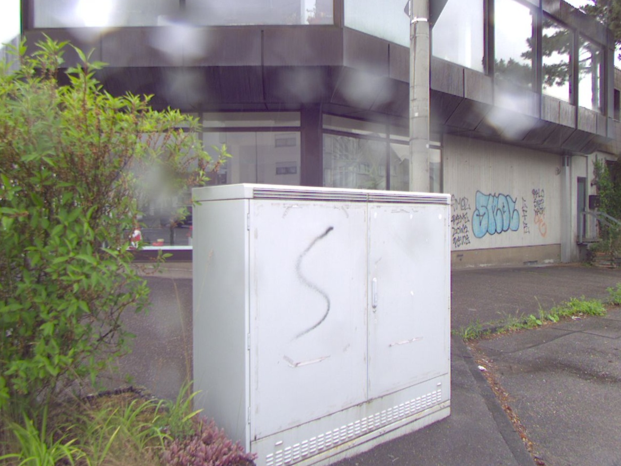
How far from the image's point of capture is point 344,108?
410 inches

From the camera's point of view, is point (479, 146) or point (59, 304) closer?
point (59, 304)

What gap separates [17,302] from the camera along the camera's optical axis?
6.95 metres

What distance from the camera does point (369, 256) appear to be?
3141 millimetres

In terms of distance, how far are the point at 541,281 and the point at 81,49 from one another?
11471 millimetres

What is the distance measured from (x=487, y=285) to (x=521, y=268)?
14.7 feet

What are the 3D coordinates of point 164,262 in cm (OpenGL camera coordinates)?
(-71, -14, -254)

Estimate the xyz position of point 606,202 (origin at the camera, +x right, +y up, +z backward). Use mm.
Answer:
(10976, 1104, -19923)

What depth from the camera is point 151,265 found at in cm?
250

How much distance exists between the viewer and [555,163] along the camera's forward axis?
17.8m

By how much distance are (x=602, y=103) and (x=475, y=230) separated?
23.5ft

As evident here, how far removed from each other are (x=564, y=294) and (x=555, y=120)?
259 inches

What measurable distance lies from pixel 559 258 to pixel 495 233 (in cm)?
437

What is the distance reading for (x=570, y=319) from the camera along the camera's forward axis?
813 centimetres

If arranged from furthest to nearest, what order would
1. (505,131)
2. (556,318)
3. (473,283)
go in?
(505,131) → (473,283) → (556,318)

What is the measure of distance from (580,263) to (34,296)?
16.0 metres

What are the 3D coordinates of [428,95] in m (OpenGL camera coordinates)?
(0.92, 1.04, -4.16)

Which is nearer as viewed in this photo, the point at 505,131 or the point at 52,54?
the point at 52,54

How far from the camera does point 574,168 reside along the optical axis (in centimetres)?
1829

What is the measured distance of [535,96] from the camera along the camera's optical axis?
45.5 feet

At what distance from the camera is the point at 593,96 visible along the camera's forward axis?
59.2 ft

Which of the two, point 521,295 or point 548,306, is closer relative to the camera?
point 548,306

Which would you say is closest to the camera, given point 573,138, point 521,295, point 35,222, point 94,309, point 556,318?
point 35,222
